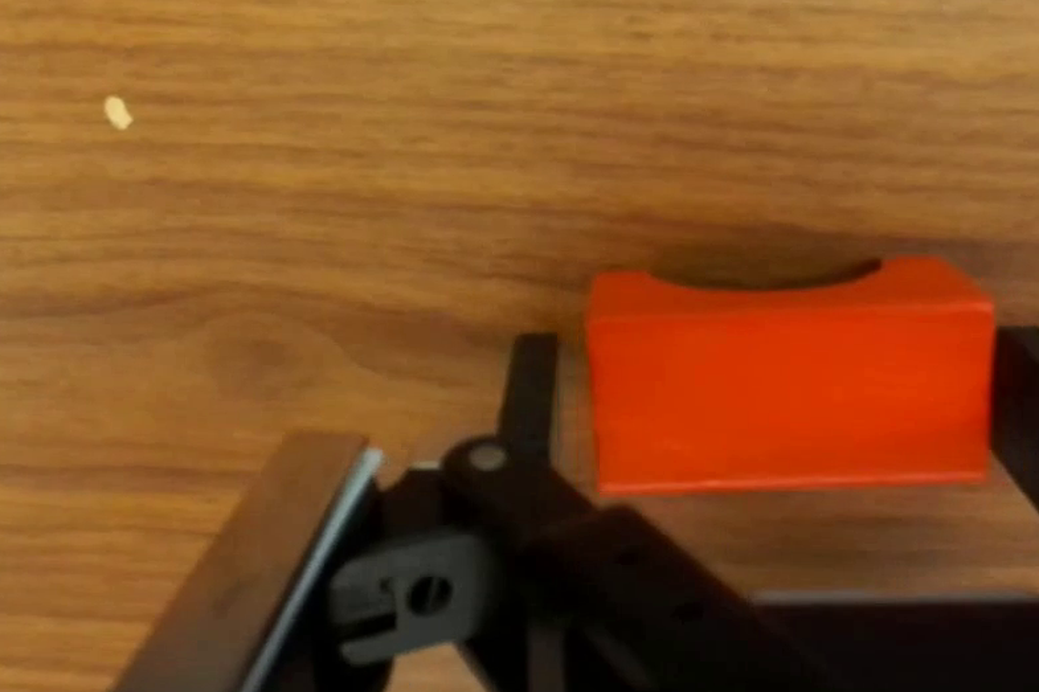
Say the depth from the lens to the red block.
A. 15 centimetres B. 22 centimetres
A
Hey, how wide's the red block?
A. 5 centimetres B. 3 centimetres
B
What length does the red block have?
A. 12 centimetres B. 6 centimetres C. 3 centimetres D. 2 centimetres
B
